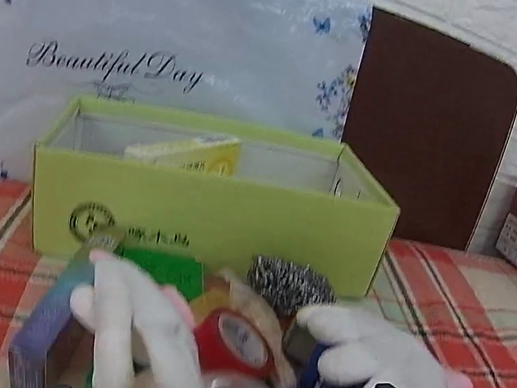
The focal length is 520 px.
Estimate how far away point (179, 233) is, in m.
0.379
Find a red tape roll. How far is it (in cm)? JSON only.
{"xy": [231, 347], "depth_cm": 26.6}
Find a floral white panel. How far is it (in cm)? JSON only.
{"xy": [126, 52], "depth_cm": 45.5}
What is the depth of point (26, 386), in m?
0.254
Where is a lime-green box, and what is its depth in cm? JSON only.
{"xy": [208, 219], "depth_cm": 37.2}
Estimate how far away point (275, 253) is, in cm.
39.0
